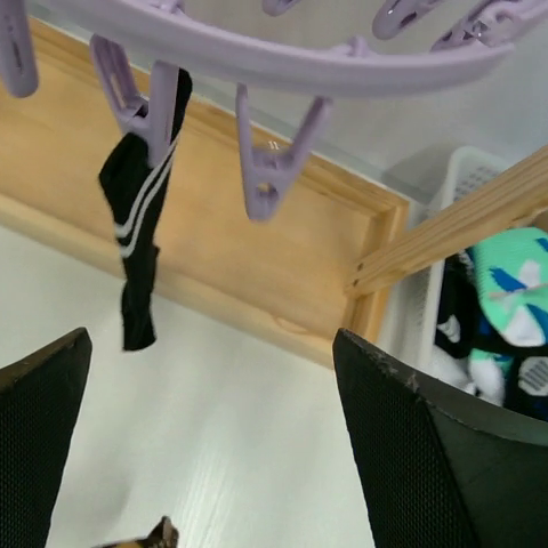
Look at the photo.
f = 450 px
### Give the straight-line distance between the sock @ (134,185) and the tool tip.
My estimate: 7.0 centimetres.

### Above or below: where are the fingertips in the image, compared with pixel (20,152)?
In the image, the fingertips are below pixel (20,152).

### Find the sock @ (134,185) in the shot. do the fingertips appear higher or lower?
In the shot, the fingertips appear lower than the sock @ (134,185).

